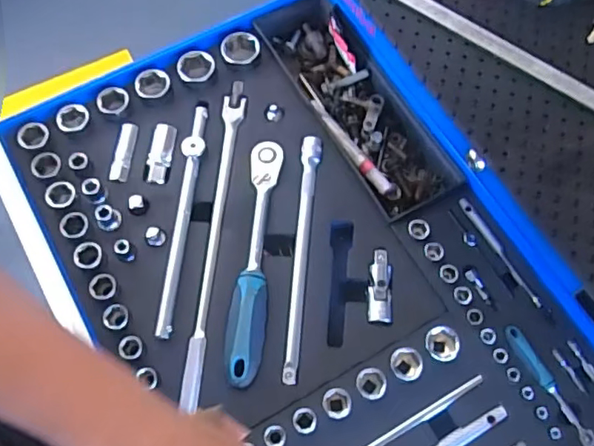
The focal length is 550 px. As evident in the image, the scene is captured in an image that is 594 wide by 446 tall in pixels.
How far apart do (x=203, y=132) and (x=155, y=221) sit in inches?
4.28

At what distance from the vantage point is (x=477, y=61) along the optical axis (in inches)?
20.04

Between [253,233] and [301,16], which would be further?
[301,16]

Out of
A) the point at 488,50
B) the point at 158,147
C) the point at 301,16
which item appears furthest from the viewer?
the point at 301,16

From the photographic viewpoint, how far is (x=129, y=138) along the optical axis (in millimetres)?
582

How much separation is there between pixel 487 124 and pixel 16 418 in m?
0.417

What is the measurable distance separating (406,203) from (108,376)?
0.349 metres

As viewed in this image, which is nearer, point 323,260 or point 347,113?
point 323,260

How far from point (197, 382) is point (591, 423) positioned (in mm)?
342

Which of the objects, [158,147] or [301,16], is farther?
[301,16]

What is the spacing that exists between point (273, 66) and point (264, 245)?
206 millimetres

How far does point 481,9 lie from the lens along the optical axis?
535mm

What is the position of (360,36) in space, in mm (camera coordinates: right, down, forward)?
(67, -194, 589)

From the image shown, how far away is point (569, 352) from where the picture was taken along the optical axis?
476mm

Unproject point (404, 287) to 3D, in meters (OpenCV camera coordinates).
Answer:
(0.101, 0.060, 0.507)

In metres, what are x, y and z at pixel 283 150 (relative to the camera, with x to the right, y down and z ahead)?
(-0.014, -0.074, 0.568)

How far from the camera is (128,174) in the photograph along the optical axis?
562 millimetres

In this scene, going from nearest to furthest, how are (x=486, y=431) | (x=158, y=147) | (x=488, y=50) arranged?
(x=486, y=431) < (x=488, y=50) < (x=158, y=147)

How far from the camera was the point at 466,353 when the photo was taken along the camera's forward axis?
47.6 cm

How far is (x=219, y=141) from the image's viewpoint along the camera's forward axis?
57.6 centimetres

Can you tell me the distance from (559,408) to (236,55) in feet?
1.614

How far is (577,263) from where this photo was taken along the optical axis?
430 mm

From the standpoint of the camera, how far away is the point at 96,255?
519 millimetres
